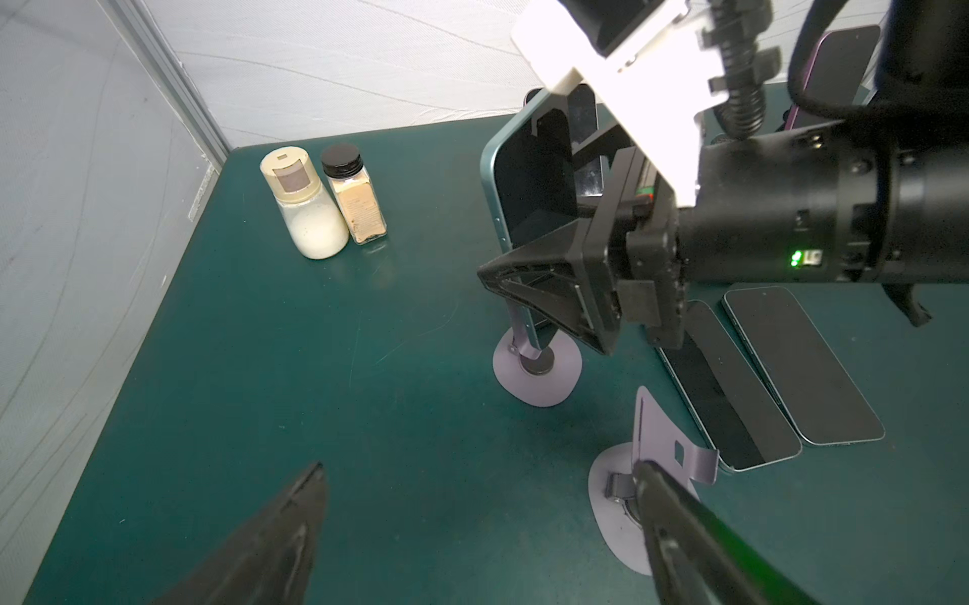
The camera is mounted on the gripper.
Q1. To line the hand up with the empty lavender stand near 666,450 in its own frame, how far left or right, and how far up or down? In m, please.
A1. right 0.117 metres, then down 0.086 metres

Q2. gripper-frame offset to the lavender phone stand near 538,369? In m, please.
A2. right 0.061 metres, then down 0.122 metres, then forward 0.196 metres

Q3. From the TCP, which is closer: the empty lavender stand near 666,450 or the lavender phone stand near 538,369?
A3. the empty lavender stand

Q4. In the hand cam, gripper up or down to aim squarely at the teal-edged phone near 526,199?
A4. up

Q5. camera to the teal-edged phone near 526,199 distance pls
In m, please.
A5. 0.176 metres

